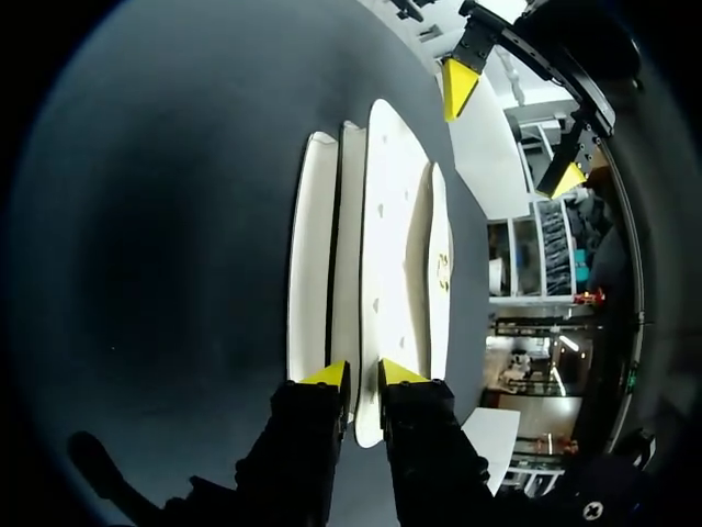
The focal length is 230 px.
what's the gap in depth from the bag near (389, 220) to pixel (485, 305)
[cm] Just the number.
44.0
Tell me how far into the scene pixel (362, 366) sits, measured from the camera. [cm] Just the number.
10.1
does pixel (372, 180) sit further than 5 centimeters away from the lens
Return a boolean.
true
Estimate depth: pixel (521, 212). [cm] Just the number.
54.0
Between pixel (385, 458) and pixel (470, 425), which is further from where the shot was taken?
pixel (470, 425)
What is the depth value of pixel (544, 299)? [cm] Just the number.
170.2
